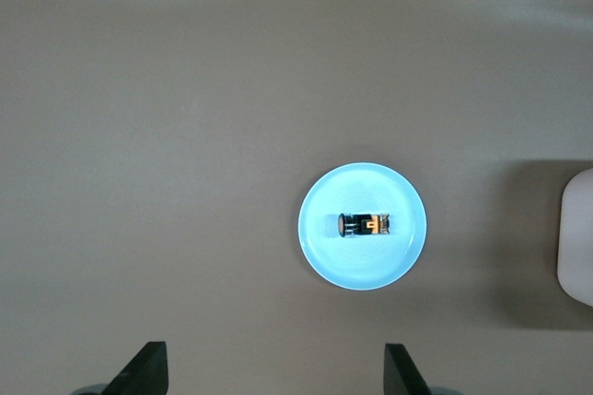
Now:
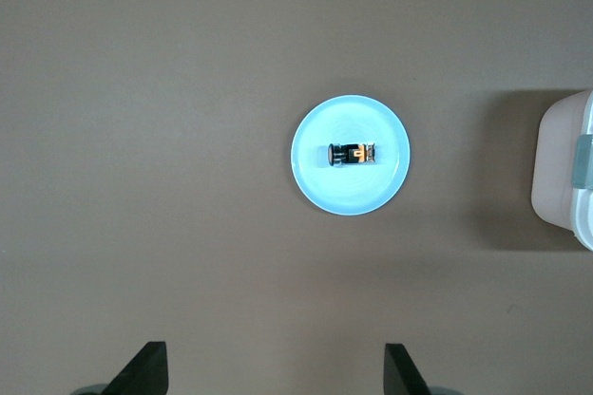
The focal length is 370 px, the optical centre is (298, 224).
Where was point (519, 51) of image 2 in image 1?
[537, 121]
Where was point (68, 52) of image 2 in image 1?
[66, 112]
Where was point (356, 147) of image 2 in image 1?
[369, 218]
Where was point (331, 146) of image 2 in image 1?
[342, 216]
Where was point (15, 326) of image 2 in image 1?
out of view
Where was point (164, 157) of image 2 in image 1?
[161, 222]
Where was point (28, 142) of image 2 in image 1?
[15, 204]
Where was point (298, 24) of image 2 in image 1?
[308, 89]
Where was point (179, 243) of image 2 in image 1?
[172, 316]
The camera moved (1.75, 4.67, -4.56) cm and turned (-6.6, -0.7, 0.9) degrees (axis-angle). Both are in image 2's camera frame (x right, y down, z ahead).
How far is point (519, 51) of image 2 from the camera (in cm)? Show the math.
Match in image 1: (537, 121)
Lens distortion: small
Without the rotation = (537, 121) rotated by (6.6, 0.7, -0.9) degrees = (551, 68)
Shift in x = 551 − 519 = 32 px
Pixels from centre = 551 − 298 = 253 px
Depth = (focal length × move right − pixels from centre × move ahead) ÷ shift = (370 × 1.75 − 253 × (-4.56)) ÷ 32 = (647.5 − (-1153.68)) ÷ 32 = 1801.18 ÷ 32 = 56.3 cm
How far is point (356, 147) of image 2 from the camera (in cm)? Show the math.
Match in image 1: (369, 218)
Lens distortion: small
Without the rotation = (369, 218) rotated by (6.6, 0.7, -0.9) degrees = (374, 174)
Shift in y = 174 − 147 = 27 px
Pixels from centre = 174 − 224 = -50 px
Depth = (focal length × move down − pixels from centre × move ahead) ÷ shift = (370 × 4.67 − (-50) × (-4.56)) ÷ 27 = (1727.9 − 228) ÷ 27 = 1499.9 ÷ 27 = 55.6 cm
